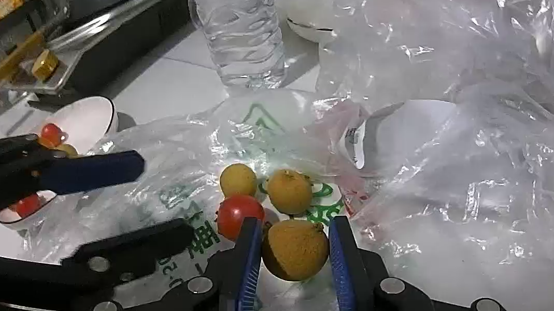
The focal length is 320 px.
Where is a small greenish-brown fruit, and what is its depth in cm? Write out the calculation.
Location: (288, 187)
Opposite edges: (267, 192), (311, 192)
Span in the image = 311 - 267 = 44 px
Real span ~ 2.5 cm
Depth = focal length * real span / span in the image = 320 * 2.5 / 44 = 18.2 cm
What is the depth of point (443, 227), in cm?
13.8
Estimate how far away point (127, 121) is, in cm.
31.4
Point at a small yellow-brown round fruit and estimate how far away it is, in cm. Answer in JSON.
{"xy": [294, 250], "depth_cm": 11.1}
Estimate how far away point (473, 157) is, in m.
0.13
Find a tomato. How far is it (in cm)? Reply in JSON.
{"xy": [236, 208], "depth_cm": 17.0}
